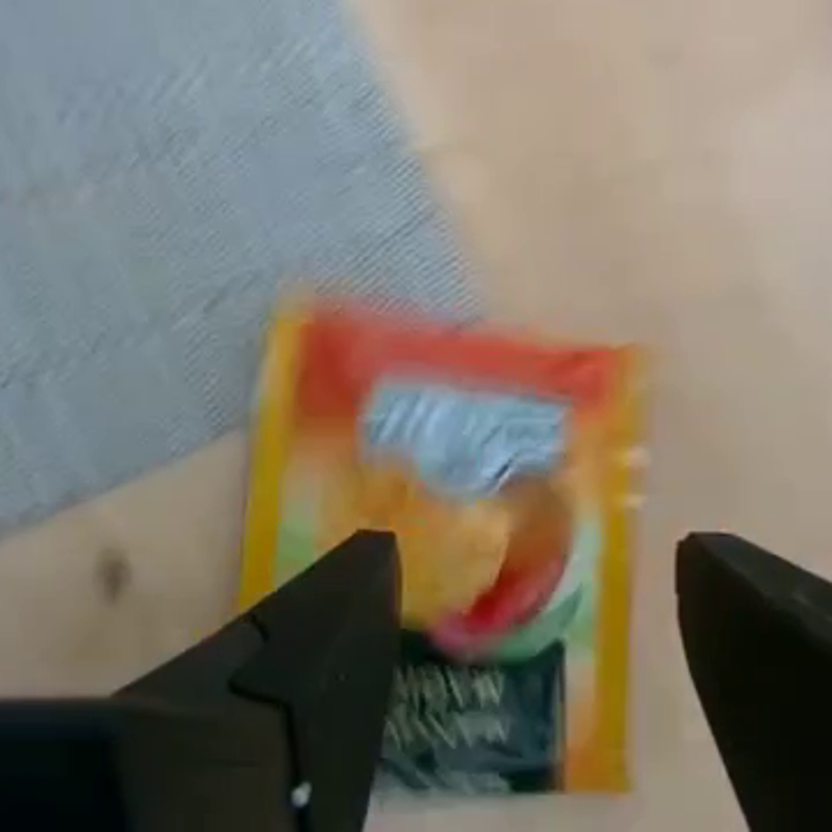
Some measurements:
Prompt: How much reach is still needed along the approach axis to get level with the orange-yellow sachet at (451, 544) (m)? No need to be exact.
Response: approximately 0.01 meters

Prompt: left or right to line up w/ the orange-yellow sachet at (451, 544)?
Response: left

